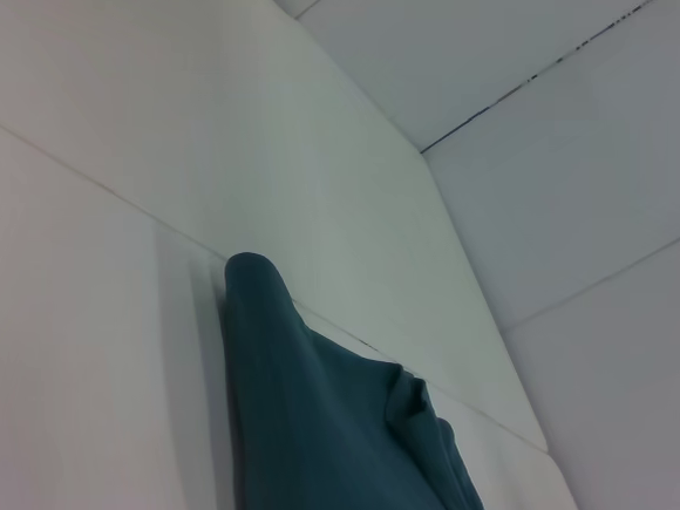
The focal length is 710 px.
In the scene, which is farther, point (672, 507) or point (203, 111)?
point (672, 507)

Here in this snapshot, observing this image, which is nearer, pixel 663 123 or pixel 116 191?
pixel 116 191

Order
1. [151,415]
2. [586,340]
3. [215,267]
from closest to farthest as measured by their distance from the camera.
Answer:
1. [151,415]
2. [215,267]
3. [586,340]

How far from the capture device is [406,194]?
105.2 centimetres

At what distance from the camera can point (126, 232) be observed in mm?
411

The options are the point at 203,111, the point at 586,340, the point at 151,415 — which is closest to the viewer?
the point at 151,415

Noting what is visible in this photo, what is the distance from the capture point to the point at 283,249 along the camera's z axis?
583 mm

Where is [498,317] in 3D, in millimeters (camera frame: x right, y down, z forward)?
(245, 96, 1110)

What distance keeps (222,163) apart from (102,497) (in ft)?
1.06

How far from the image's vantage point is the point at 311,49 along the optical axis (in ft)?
3.40

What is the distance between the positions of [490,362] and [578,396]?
0.15 m

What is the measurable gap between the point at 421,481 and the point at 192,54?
0.41 m

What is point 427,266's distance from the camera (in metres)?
0.93

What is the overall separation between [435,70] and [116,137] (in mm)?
810

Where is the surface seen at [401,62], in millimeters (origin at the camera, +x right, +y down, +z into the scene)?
(98, -307, 1145)

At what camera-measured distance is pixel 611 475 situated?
0.94 meters

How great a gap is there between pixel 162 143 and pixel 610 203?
0.78 metres

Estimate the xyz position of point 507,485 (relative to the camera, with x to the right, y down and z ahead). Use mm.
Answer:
(172, 238, 746)

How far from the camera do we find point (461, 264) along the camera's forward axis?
1118mm

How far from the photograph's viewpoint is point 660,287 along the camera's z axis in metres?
0.99

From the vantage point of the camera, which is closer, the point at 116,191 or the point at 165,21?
the point at 116,191

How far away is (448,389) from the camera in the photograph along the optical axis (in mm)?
749

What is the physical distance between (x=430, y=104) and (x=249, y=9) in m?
0.45
